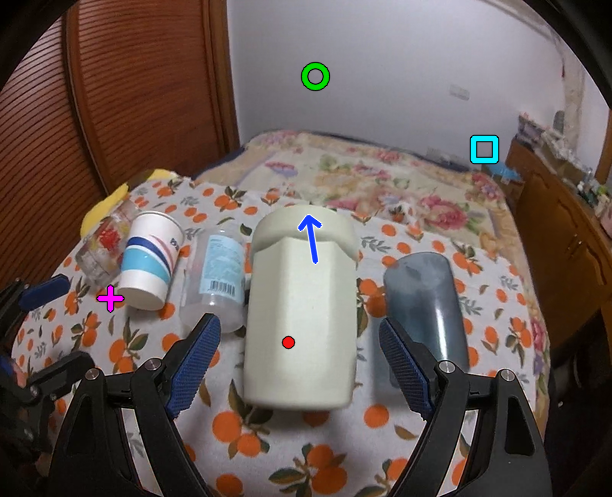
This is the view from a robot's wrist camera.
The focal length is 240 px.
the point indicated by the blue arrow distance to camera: 16 centimetres.
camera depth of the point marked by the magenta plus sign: 21 centimetres.
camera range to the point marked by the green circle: 153 centimetres.
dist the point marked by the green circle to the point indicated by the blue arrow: 197 centimetres.
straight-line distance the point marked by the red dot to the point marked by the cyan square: 222 centimetres.
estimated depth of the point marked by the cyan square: 139 centimetres.
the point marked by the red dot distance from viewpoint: 12 centimetres.
